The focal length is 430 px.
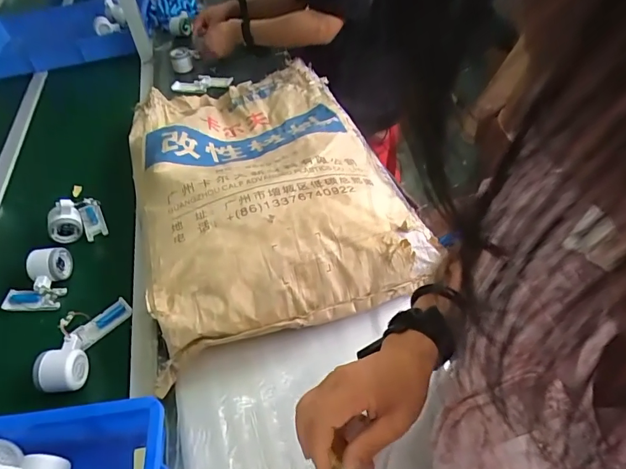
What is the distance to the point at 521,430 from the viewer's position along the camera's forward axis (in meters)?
0.29

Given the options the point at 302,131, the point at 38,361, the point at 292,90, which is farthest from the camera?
the point at 292,90

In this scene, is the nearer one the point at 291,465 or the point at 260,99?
the point at 291,465

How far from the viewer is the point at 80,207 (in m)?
0.81

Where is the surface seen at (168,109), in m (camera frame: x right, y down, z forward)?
(-0.340, -0.293, 0.994)

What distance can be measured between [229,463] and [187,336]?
0.17 m

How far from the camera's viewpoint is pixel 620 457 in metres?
0.23

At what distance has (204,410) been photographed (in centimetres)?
56.8

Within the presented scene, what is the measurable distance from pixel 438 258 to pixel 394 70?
83.2 centimetres

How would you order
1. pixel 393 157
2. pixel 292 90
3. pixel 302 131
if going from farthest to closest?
pixel 393 157, pixel 292 90, pixel 302 131

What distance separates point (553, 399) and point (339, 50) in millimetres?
1030

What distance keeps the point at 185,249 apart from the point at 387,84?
0.92 m

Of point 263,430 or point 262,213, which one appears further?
point 262,213

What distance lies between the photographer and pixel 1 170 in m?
1.47

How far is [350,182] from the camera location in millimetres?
724

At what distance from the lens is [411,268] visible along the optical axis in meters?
0.65

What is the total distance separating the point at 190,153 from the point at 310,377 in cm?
48.8

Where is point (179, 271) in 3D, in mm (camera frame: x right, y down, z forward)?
(-193, 54, 616)

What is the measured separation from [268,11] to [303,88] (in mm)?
667

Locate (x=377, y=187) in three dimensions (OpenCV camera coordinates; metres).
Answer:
(0.110, -0.081, 0.760)

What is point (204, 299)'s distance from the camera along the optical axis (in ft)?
1.93

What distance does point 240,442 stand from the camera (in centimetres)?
54.5

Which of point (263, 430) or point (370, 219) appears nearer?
point (263, 430)
